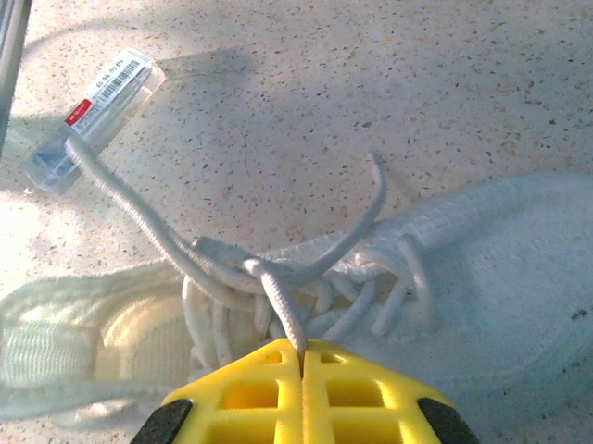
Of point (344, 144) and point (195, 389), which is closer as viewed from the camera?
point (195, 389)

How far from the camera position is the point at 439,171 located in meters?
0.187

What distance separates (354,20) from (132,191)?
18.9cm

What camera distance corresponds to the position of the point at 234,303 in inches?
4.31

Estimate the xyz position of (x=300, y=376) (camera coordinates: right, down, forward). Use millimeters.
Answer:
(1, 30, 72)

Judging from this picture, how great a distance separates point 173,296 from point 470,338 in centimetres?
10.5

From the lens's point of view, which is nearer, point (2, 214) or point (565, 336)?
point (565, 336)

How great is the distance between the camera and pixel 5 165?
0.307 m

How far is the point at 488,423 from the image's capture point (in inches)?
5.18

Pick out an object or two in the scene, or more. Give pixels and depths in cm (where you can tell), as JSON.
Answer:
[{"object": "small clear-and-white barcode tag", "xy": [94, 103]}, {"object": "small white knit sneaker", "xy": [482, 268], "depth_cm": 13.7}, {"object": "speckled beige tabletop", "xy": [371, 75], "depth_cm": 22.3}]

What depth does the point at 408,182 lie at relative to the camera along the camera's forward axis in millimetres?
190

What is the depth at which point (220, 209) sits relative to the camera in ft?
0.723

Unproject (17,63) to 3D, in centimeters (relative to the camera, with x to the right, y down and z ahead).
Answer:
(-28.6, -16.6, 36.6)

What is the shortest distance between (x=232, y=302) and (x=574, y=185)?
0.139m

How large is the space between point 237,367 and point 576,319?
4.81 inches

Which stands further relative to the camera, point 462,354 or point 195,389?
point 462,354

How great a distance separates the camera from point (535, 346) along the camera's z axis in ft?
0.410

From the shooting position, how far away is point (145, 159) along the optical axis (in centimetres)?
25.6
